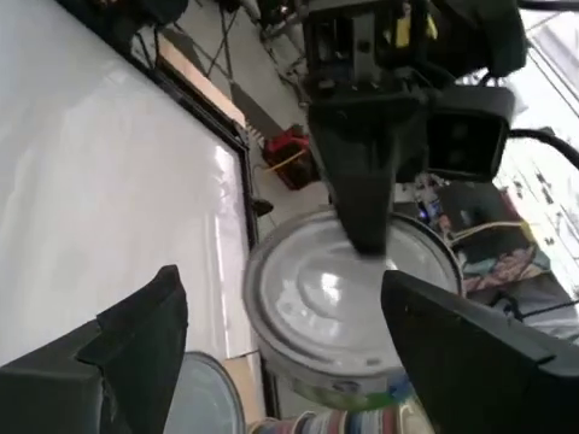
Say whether the silver lid at pixel <311, 289> is located less than 330 mm from the camera that shot this.
=> Yes
Please compare the point at <407, 326> and the point at <491, 235> and say which is nearer to the camera.
=> The point at <407, 326>
How far is the point at <255, 215> to the silver lid at pixel <311, 289>?
=> 671 mm
Now determine: the point at <36, 241> or the point at <255, 213>, which is farther from the camera?
=> The point at <255, 213>
how far away is the point at <255, 215> from the camera in this shot
=> 823 mm
